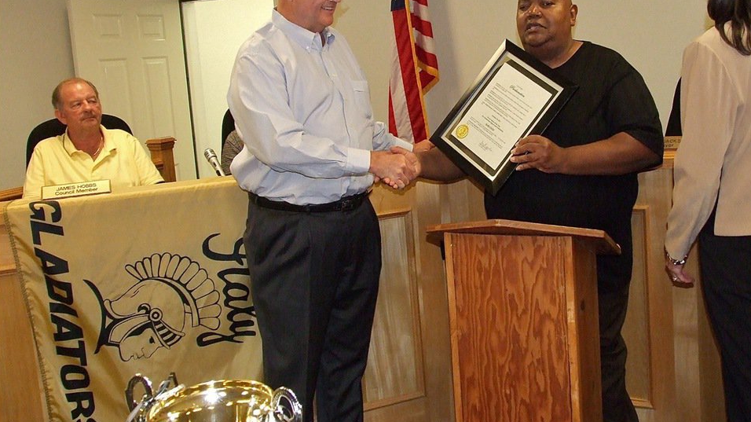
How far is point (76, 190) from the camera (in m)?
2.127
